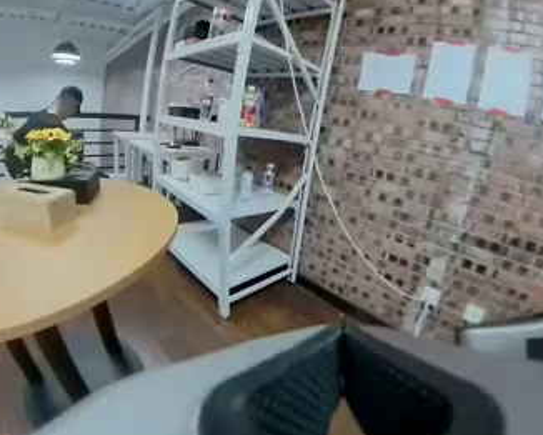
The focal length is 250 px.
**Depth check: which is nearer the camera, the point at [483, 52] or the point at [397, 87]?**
The point at [483, 52].

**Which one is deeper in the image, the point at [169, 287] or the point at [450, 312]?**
The point at [169, 287].

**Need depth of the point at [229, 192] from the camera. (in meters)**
1.118 meters.

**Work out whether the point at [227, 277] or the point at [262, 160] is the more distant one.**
The point at [262, 160].

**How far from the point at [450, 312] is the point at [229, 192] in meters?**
1.190 meters.

